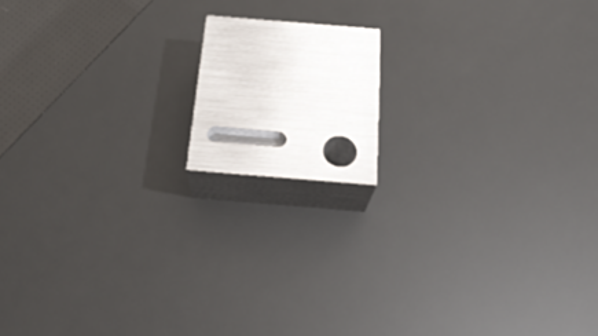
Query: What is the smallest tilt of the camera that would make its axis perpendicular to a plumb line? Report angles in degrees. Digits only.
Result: 66
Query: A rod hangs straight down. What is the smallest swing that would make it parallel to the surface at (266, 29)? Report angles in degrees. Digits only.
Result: 90
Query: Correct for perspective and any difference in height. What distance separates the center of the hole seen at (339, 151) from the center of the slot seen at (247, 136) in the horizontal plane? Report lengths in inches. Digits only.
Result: 2.4
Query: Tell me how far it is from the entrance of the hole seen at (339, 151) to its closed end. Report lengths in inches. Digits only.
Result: 1.6
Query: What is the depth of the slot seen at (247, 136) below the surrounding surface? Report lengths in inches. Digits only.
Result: 0.4
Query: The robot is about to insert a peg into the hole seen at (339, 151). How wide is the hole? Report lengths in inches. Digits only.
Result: 0.9
